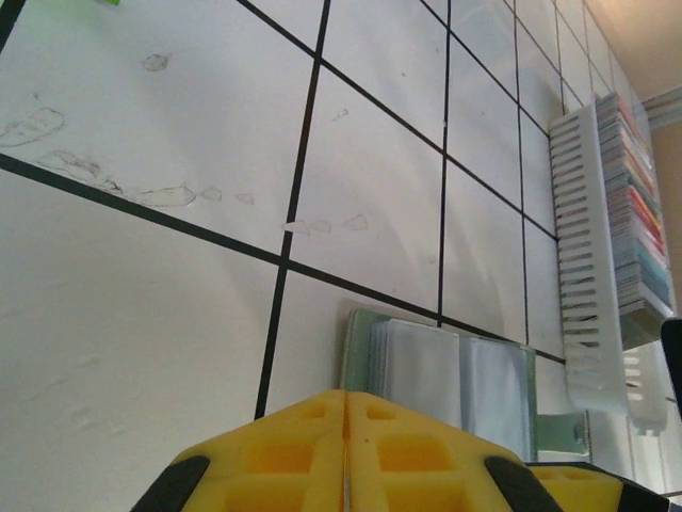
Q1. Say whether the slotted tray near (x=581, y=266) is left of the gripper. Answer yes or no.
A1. No

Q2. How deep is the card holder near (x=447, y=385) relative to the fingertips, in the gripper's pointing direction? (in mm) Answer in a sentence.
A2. Along the gripper's pointing direction, the card holder near (x=447, y=385) lies ahead of the fingertips by 80 mm.

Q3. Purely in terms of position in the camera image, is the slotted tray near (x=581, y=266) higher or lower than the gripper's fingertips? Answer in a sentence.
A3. In the camera image, the slotted tray near (x=581, y=266) appears higher than the gripper's fingertips.

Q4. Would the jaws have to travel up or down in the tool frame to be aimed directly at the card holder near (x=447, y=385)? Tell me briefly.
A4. Shift down.

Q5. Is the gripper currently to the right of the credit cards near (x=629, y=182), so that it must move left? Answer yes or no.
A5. No

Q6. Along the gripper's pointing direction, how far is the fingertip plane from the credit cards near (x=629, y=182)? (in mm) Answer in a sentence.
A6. To be level with the credit cards near (x=629, y=182), the gripper must still advance 244 mm.

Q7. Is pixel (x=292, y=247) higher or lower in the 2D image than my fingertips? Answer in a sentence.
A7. Pixel (x=292, y=247) is higher in the 2D image.

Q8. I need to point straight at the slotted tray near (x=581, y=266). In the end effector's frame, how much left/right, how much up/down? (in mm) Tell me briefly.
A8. Shift 184 mm right and 76 mm down.

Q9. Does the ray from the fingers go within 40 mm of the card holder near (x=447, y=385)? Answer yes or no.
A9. No

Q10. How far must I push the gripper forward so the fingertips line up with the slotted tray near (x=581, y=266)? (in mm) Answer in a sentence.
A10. The remaining forward travel before the fingers are even with the slotted tray near (x=581, y=266) is 218 mm.

